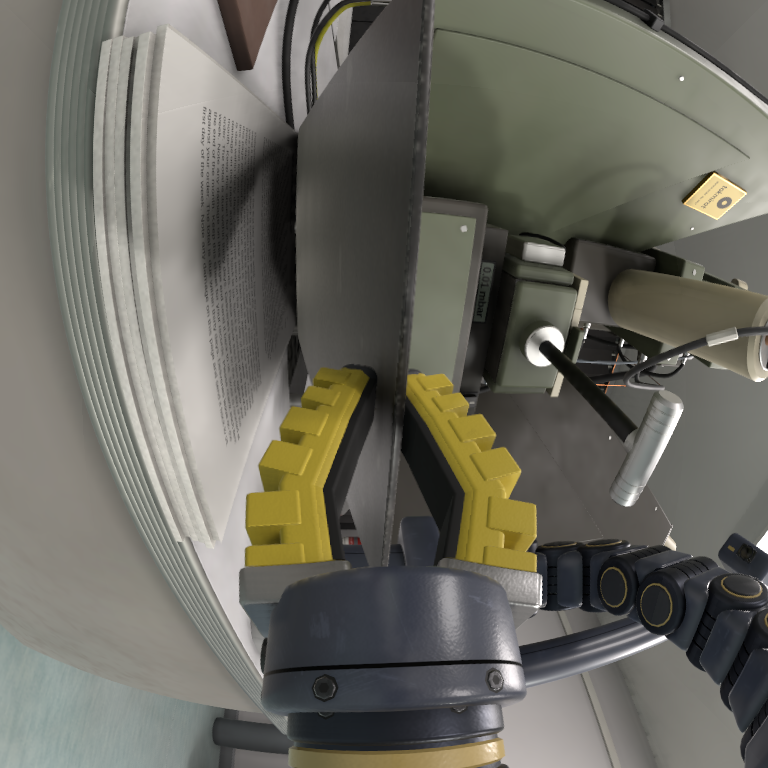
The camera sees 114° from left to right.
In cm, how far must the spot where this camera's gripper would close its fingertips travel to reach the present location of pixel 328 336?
10.6

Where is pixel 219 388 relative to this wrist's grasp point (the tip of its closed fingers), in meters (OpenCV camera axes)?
(-0.077, -0.009, 0.048)

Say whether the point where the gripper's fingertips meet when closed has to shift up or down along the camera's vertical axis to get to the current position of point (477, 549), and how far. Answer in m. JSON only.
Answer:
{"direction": "down", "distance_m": 0.023}

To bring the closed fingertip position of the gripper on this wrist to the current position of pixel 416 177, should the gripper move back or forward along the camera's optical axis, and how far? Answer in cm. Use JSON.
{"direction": "back", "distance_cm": 4.1}

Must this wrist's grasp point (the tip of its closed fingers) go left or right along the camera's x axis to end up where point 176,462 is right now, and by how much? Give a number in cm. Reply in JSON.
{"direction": "left", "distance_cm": 8.2}

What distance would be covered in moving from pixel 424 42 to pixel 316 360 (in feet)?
0.758

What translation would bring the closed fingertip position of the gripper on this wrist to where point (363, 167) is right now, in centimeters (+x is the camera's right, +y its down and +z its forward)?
(-0.7, -8.6, -0.4)

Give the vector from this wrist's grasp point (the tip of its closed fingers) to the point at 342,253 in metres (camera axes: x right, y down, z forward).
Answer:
(-0.018, -0.069, 0.039)

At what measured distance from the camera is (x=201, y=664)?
36.2 cm

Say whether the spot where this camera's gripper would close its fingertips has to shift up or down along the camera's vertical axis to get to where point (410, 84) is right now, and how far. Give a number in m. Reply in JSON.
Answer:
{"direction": "up", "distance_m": 0.084}

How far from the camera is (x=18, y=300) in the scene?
14.1 centimetres

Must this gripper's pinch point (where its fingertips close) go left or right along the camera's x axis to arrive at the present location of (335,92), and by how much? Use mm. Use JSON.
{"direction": "left", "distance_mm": 24}

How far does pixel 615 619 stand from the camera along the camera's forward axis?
2330mm

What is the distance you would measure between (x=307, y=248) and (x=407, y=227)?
0.707 feet

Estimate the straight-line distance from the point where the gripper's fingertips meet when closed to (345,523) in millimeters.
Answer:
3473

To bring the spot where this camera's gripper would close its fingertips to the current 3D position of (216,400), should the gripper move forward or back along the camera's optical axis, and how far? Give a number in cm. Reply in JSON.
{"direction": "forward", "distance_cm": 4.4}

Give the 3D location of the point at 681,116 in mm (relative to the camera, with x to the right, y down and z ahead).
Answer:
(331, -297, 261)

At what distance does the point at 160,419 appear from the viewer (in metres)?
0.129

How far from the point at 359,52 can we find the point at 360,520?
0.207m

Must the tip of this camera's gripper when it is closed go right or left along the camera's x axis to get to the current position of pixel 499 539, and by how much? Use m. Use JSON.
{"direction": "right", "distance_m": 0.026}
